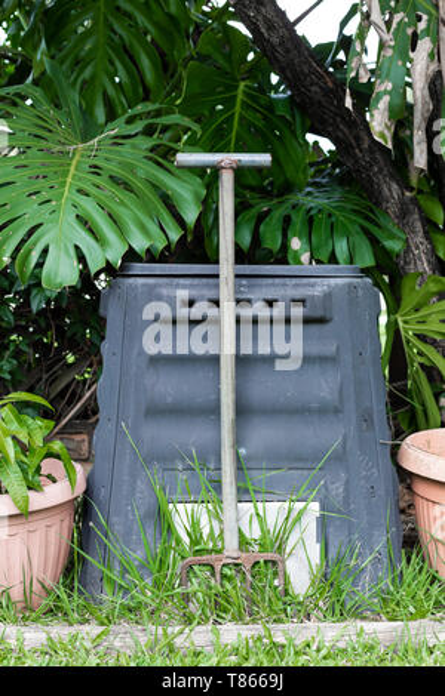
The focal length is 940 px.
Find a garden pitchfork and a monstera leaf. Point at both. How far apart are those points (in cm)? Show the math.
Garden pitchfork: at (227, 369), depth ≈ 204.1 cm
Monstera leaf: at (321, 227), depth ≈ 242.6 cm
Gap across the image ≈ 43.4 cm
Depth gap = 242.6 − 204.1 = 38.5 cm
Total distance = √(gap across the image² + depth gap²) = √(43.4² + 38.5²) = 58.0 cm
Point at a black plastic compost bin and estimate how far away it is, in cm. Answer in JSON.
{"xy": [263, 406], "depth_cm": 214.4}
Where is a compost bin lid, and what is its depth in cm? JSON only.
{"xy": [241, 270], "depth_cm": 215.6}
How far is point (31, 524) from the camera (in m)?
2.024
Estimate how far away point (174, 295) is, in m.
2.140
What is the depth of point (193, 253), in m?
2.794
